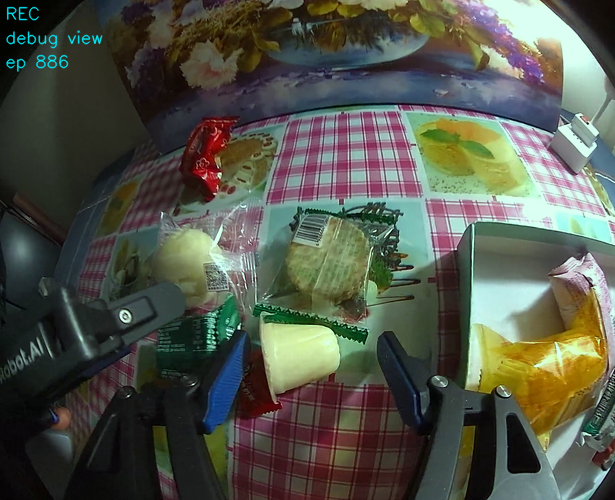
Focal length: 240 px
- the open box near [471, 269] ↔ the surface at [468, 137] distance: 16 cm.
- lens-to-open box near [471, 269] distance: 10 cm.
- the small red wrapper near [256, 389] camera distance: 12 cm.
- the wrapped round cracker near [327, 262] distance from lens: 13 cm.
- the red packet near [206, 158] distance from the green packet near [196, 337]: 16 cm.
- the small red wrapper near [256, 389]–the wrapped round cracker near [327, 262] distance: 9 cm.
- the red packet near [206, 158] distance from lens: 18 cm.
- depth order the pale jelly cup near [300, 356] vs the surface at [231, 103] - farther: The surface at [231, 103].
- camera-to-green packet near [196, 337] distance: 12 cm.
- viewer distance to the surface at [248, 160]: 22 cm.
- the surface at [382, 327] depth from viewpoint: 13 cm.
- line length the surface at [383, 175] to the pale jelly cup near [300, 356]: 14 cm.
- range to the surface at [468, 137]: 16 cm.
